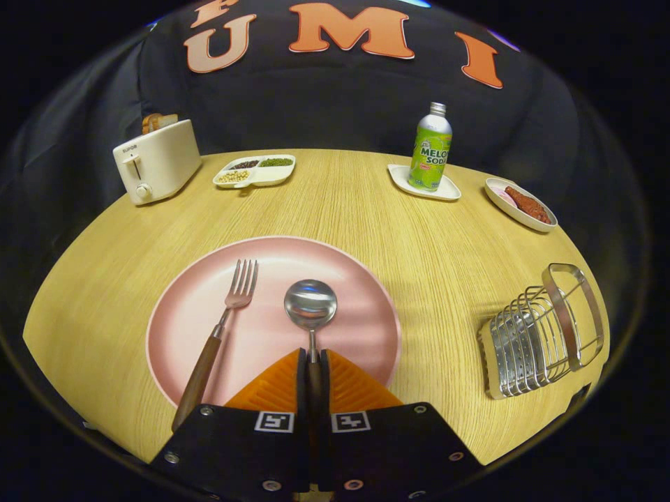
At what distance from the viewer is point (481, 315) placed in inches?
7.68

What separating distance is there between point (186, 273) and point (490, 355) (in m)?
0.291

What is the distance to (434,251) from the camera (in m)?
0.271

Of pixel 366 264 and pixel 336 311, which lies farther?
pixel 366 264

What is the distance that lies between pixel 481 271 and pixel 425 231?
0.103m

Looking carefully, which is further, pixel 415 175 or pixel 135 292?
pixel 415 175

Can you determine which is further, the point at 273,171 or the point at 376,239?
the point at 273,171

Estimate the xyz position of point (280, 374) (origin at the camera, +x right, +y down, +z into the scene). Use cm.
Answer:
(-2.7, 7.5, 10.2)

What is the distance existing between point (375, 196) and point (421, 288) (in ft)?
0.697

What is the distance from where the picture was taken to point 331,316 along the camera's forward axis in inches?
7.05

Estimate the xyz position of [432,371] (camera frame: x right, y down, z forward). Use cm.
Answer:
(8.4, 11.3, 15.2)

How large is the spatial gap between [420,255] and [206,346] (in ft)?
0.809

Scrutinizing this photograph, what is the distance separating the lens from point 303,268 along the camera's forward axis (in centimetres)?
22.8

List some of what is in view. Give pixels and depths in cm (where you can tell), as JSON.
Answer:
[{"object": "pink plate", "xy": [350, 279], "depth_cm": 21.0}, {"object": "wire cutlery holder", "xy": [532, 341]}, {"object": "fork", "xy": [218, 335], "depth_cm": 14.5}, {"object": "spoon", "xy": [310, 305], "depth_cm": 17.7}]

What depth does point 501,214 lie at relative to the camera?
0.367m

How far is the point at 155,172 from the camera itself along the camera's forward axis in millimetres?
304

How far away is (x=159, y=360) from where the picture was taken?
0.120 metres

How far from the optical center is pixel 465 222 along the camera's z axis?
13.01 inches
